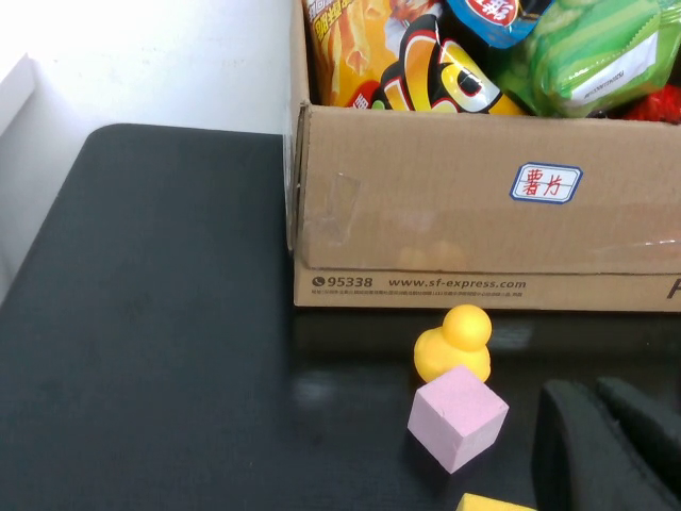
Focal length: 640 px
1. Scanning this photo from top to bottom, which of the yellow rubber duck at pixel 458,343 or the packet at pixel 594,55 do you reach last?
The yellow rubber duck
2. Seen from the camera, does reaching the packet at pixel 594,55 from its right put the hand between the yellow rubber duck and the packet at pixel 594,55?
No
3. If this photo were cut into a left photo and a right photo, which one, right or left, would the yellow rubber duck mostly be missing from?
Left
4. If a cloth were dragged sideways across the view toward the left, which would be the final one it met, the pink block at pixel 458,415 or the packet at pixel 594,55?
The pink block
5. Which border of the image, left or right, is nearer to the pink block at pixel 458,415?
Right
